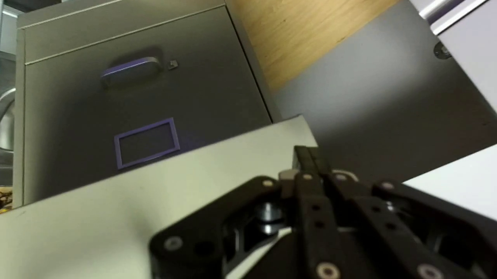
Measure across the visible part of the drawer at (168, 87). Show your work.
True span ~ 36.2 cm
Edge pixels: (24, 135), (247, 62)
Span in pixels = sqrt((247 - 24)**2 + (135 - 62)**2) = 235 px
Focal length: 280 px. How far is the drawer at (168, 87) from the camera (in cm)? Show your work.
Distance from the camera = focal length * true span / span in pixels = 280 * 36.2 / 235 = 43.1 cm
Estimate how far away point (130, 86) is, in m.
0.452
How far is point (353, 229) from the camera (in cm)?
9.9
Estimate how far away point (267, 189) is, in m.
0.115
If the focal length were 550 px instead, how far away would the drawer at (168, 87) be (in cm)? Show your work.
Distance from the camera = focal length * true span / span in pixels = 550 * 36.2 / 235 = 84.7 cm
